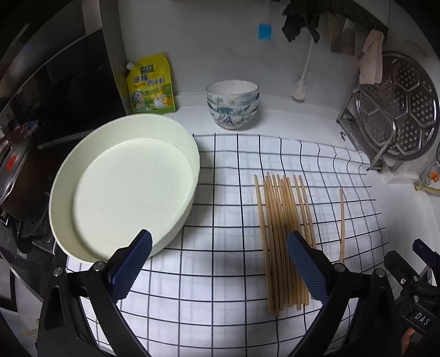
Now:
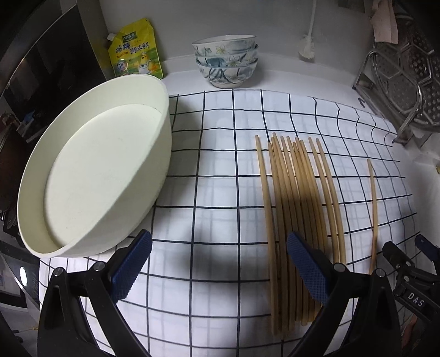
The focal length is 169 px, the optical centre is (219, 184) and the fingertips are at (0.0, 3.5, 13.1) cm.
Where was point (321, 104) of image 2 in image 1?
[305, 146]
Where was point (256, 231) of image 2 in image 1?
[255, 242]
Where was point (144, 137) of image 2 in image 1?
[171, 172]
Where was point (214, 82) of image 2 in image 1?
[222, 124]
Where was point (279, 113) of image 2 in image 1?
[272, 154]
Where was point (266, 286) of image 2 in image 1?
[263, 278]
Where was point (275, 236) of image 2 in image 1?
[267, 246]
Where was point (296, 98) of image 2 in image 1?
[286, 142]
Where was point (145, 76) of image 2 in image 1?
[169, 119]
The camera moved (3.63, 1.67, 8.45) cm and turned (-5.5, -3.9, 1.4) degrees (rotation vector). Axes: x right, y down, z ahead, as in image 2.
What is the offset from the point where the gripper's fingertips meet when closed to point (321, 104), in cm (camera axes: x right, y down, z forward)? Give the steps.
Same point in image 1: (305, 146)
Lens distortion: too large to triangulate
Estimated depth ~ 22.6 cm
Right of the camera ~ 17.3 cm
Down from the camera ~ -13.7 cm
Offset = (right, down, depth) - fingertips = (17.3, -13.7, 22.6) - (0.0, 3.5, 13.1) = (17.3, -17.2, 9.5) cm
Is that point where the fingertips would close? no
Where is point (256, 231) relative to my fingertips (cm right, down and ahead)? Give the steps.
Same point in image 1: (255, 242)
Lens distortion: too large to triangulate
Estimated depth ~ 16.9 cm
Right of the camera ~ 3.9 cm
Down from the camera ~ 4.9 cm
Offset = (right, down, depth) - fingertips = (3.9, 4.9, 16.9) - (0.0, 3.5, 13.1) = (3.9, 1.4, 3.8) cm
Is that point where the fingertips would close? no
